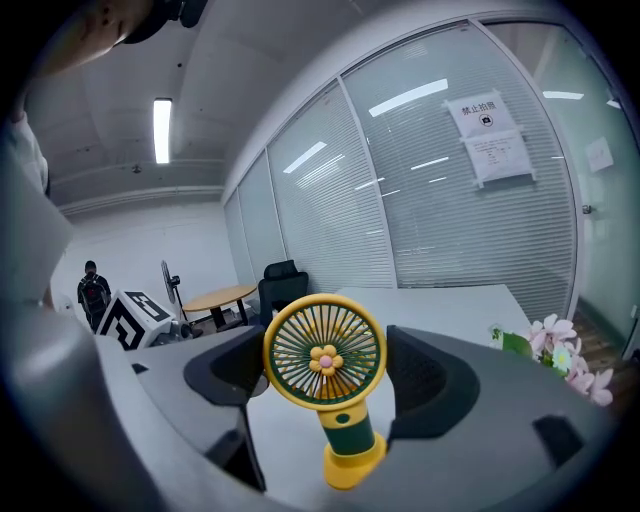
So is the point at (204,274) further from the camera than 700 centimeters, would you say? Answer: no
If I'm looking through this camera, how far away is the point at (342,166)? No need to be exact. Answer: It's about 97 centimeters away.
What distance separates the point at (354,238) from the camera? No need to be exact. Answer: Looks like 102 centimeters.
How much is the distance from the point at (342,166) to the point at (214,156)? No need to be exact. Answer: ~322 centimeters
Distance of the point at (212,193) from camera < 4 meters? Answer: yes
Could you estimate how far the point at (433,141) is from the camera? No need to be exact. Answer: I'd estimate 58 centimeters.
